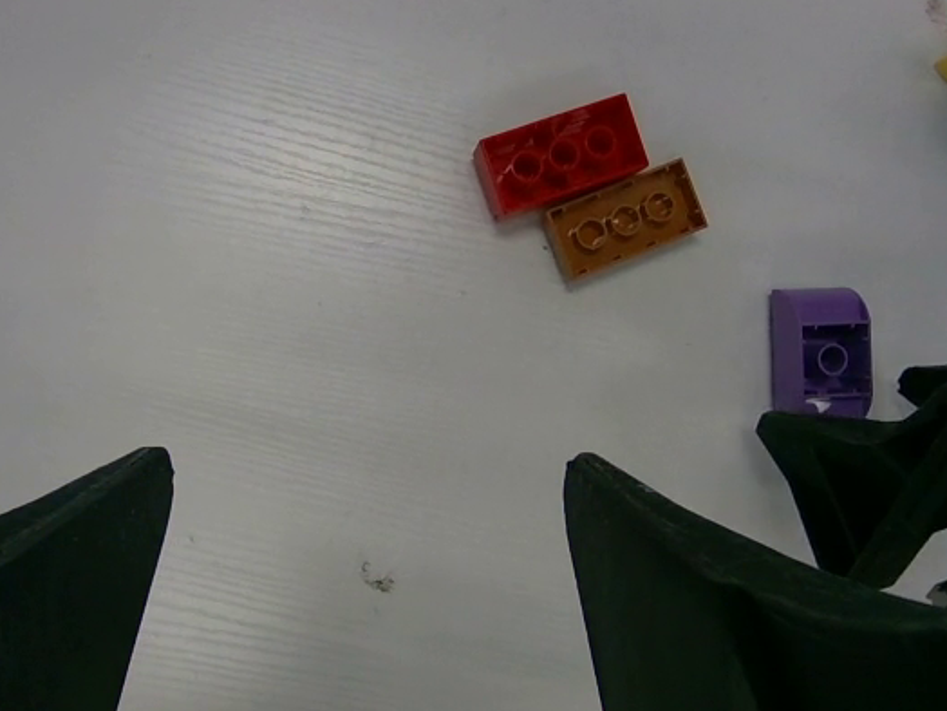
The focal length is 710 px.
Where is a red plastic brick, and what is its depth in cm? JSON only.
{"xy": [537, 165], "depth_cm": 28.5}
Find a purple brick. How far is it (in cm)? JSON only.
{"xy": [819, 328], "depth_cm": 29.1}
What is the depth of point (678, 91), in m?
0.31
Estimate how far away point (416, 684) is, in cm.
30.5
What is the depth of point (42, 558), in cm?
9.6
